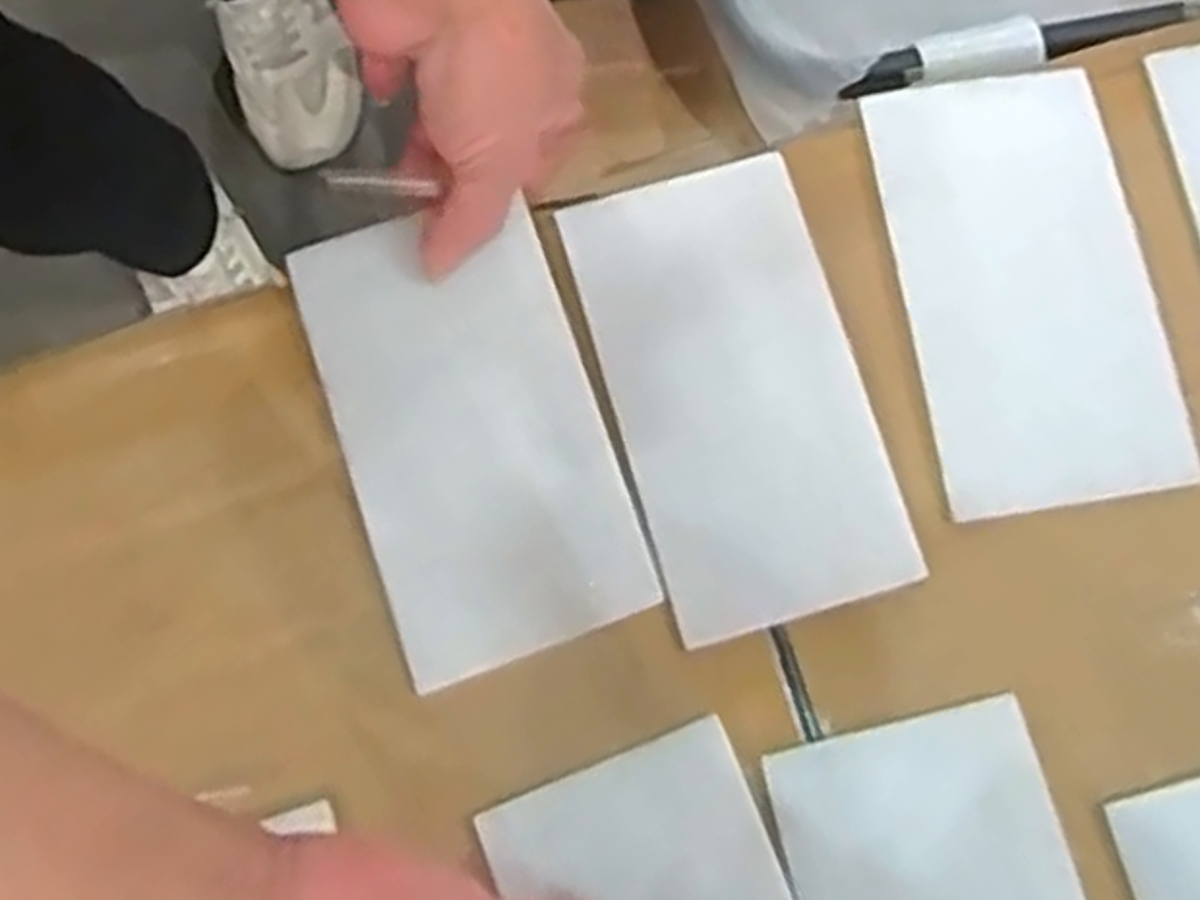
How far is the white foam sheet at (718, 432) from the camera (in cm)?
42.0
